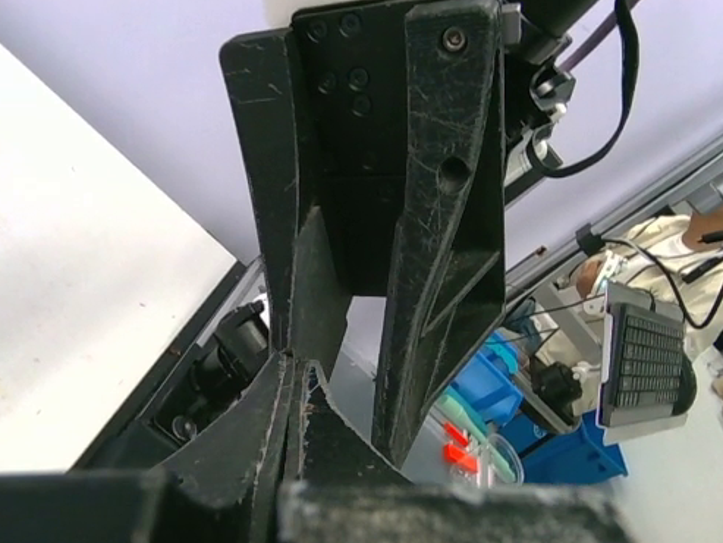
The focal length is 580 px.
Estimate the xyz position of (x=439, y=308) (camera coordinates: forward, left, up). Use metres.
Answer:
(0.170, -0.022, -0.011)

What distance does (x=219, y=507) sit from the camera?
0.041 m

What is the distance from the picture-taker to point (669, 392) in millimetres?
865

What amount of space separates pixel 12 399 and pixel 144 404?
13.9 centimetres

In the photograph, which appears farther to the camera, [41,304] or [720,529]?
[720,529]

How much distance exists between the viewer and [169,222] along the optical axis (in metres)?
0.825

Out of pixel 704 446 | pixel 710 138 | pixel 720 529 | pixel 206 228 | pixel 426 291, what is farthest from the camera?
pixel 704 446

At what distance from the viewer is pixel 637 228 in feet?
2.586

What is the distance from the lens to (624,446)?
2.846 metres

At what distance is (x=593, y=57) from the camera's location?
71.2 cm

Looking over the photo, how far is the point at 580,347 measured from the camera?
0.905m

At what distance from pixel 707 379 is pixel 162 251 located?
2854mm

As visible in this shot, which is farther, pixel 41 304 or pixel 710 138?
pixel 710 138

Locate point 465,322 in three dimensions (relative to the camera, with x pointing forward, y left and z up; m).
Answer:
(0.192, -0.034, -0.017)

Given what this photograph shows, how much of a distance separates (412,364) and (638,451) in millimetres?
3027

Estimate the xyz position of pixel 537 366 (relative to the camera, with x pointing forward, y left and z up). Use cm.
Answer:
(155.1, -46.2, -25.1)

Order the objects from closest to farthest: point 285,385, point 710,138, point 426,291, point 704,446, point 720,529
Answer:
point 285,385 → point 426,291 → point 710,138 → point 720,529 → point 704,446

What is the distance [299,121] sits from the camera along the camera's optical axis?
17.0 centimetres

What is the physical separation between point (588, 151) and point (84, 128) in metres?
0.693

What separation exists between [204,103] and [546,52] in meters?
0.677

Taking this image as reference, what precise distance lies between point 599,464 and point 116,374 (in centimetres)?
257.7

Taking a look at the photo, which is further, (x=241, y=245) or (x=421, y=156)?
(x=241, y=245)

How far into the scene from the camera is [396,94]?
17.0cm
